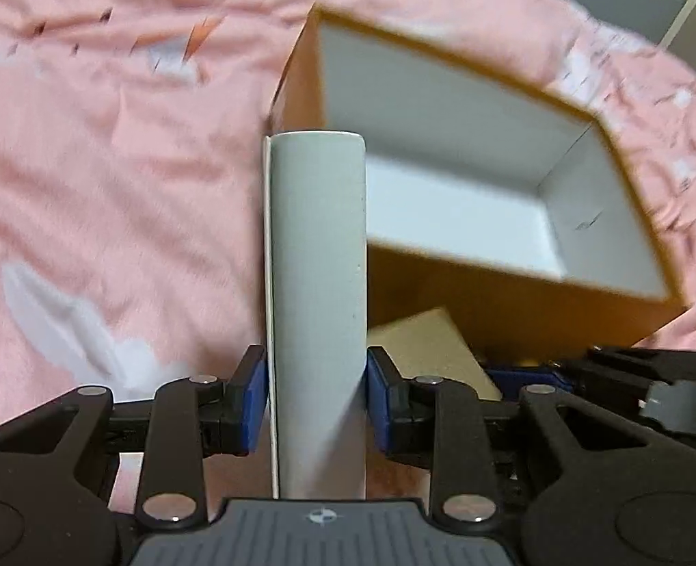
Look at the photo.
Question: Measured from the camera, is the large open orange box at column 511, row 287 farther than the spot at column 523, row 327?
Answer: Nope

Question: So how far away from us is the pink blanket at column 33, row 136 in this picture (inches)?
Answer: Maybe 8.6 in.

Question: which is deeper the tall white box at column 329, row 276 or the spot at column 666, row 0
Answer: The spot at column 666, row 0 is further away.

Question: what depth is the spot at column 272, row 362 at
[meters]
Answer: Estimated at 0.136 m.

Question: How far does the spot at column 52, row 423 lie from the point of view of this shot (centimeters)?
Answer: I'd estimate 8.1 cm.

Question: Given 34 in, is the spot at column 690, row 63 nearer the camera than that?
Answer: Nope

